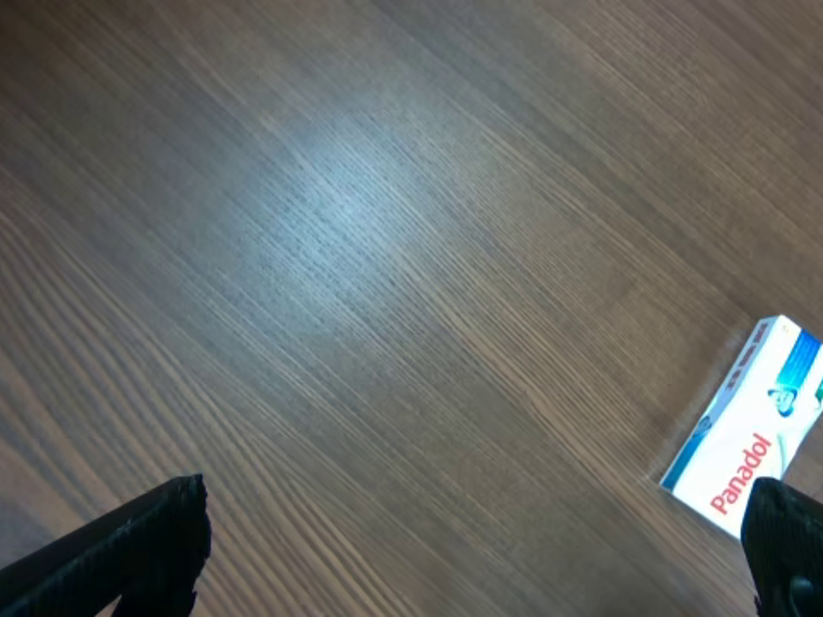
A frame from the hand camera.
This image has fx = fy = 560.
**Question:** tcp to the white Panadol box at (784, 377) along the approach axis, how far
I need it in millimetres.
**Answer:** 190

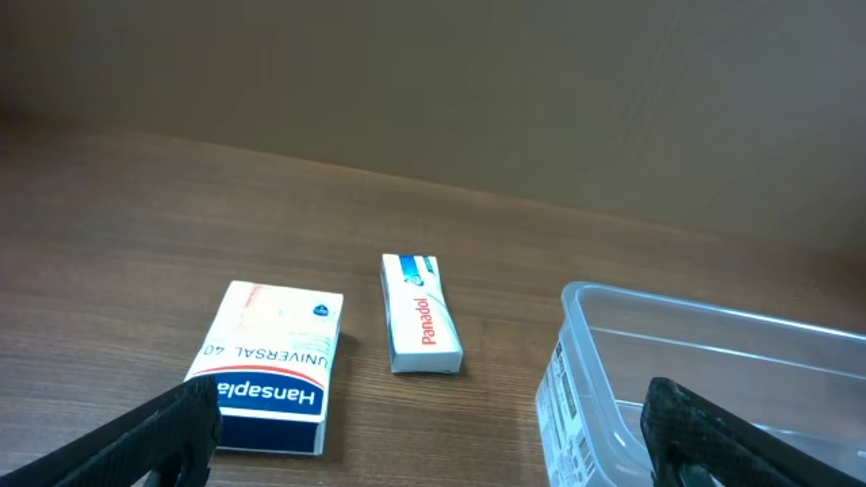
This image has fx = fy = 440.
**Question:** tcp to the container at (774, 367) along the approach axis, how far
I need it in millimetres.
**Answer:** 158

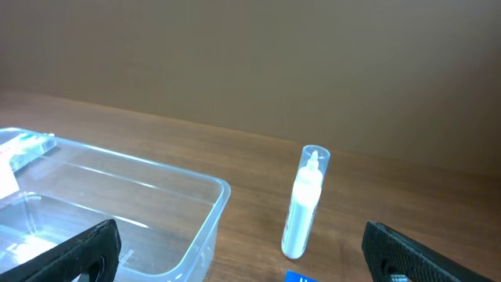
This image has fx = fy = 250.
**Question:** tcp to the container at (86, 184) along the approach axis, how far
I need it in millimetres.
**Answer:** 253

